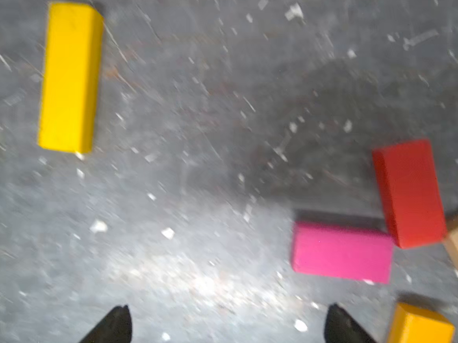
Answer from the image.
| the magenta block near column 333, row 251 grip opening | 0.030 m |
| the red block near column 404, row 163 camera range | 0.165 m |
| sensor-to-yellow bar near column 76, row 22 distance | 0.173 m |
| 3D dist the red block near column 404, row 163 to the yellow bar near column 76, row 22 | 0.226 m |
| the red block near column 404, row 163 span | 0.061 m |
| the magenta block near column 333, row 251 depth | 0.170 m |
